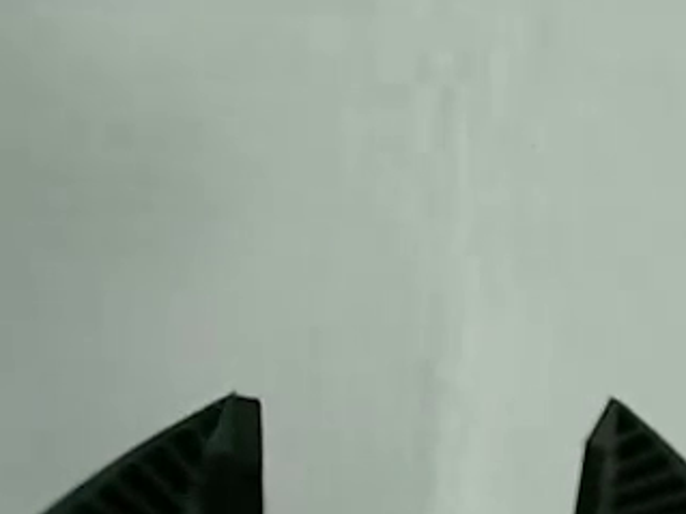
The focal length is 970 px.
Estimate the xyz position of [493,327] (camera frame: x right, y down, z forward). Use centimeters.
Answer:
(4.1, 1.9, 26.5)

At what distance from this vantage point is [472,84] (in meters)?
0.270

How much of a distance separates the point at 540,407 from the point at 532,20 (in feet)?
0.342

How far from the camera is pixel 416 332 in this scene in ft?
0.883

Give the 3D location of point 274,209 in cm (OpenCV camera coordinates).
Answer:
(-2.0, -1.4, 28.1)

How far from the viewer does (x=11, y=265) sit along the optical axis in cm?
30.0

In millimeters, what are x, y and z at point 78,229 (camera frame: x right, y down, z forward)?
(-81, -9, 295)

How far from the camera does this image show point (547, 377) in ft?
0.855

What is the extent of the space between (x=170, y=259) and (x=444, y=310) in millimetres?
83

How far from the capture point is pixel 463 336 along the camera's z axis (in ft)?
0.873

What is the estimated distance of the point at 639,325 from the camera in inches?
10.08

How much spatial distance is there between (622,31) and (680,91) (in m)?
0.022

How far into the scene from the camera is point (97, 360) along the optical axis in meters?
0.291

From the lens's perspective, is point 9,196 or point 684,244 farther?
point 9,196

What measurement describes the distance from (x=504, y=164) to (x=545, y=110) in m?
0.018

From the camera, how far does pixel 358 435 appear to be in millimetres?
271

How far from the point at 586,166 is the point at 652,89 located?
0.026 meters

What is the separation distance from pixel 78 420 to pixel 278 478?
0.066 metres

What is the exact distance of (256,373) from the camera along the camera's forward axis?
27.9 cm
